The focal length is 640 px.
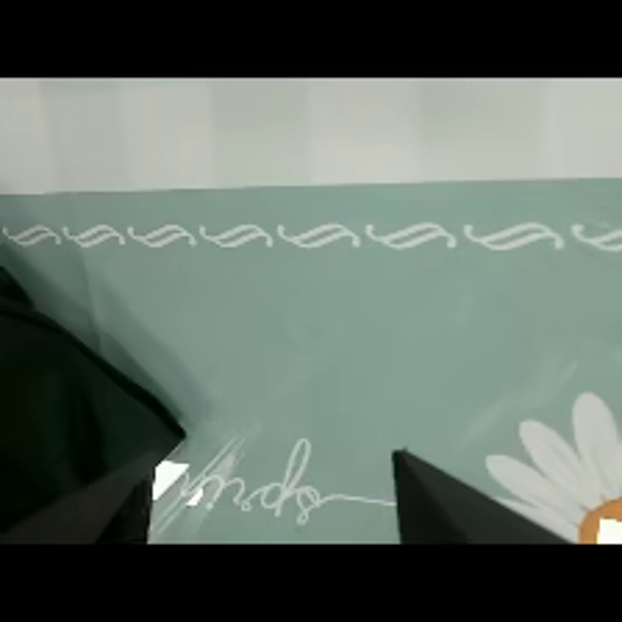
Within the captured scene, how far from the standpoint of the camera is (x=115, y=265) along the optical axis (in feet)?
0.956

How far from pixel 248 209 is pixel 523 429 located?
138 millimetres

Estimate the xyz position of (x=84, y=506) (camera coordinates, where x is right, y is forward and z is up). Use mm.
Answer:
(-43, 149, -38)

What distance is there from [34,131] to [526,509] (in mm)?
263

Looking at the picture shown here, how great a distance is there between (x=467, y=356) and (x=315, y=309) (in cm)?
6.3

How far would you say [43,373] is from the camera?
0.313 meters

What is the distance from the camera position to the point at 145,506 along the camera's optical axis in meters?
0.181

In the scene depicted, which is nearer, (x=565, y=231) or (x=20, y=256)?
(x=565, y=231)

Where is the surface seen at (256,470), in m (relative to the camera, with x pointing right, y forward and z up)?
(-0.006, 0.303, -0.059)

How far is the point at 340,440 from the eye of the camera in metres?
0.280

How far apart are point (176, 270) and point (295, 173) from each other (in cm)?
7.1

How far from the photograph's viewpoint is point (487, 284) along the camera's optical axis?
232 mm

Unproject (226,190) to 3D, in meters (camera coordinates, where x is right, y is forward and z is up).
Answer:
(-0.018, 0.258, 0.063)

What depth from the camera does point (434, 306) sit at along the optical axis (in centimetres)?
24.3

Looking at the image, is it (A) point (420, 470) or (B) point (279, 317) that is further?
(B) point (279, 317)

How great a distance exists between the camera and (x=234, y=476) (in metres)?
0.310

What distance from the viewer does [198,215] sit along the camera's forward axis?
0.267 m

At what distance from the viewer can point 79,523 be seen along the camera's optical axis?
140 mm

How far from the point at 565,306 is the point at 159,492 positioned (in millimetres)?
213

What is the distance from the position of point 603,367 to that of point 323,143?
0.425ft

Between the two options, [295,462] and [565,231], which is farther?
[295,462]
